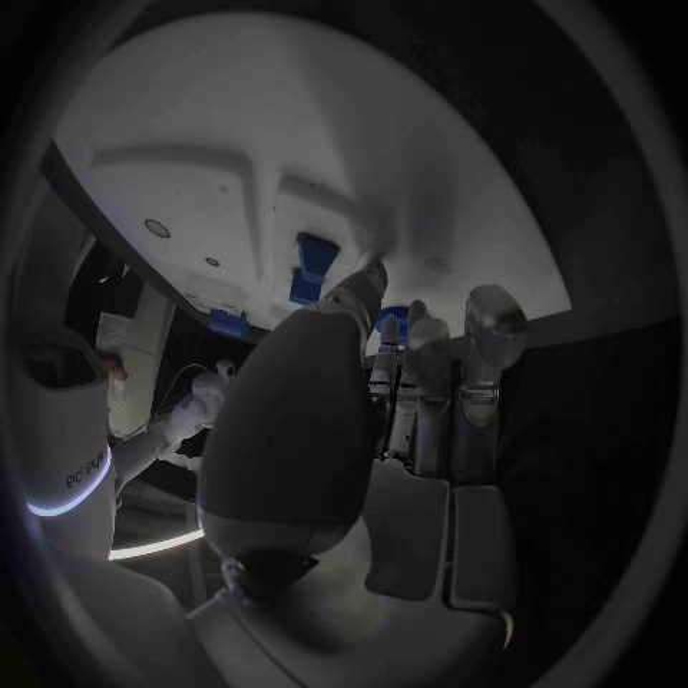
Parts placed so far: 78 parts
(1) How far is the point at x=396, y=290 from where the picture was taken in cm?
Solution: Approx. 17.2cm
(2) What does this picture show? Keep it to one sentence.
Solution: A robotic hand is held close to a pale moulded panel with dark blue pieces, seen through a fisheye camera.
(3) From the camera, how far is the point at x=287, y=129 in cm?
Solution: Approx. 6.1cm
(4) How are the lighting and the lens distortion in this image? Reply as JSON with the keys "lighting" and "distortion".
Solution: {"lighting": "dim", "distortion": "strong fisheye"}
(5) Can you estimate how far the point at x=287, y=129 is from the point at x=396, y=290 in cm?
Solution: Approx. 13.5cm
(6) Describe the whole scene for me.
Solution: A robotic hand with jointed fingers reaches toward a pale moulded panel that has a few dark blue pieces on and around it. To the left are a pale robot body part with a glowing ring of light and another robotic arm or hand. The surroundings are dark, and the round edge of a wide-angle lens frames the view.
(7) I want to know how far the point at x=232, y=159 is from the camera. [cm]
Solution: Approx. 7.0cm
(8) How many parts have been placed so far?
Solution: 78 parts
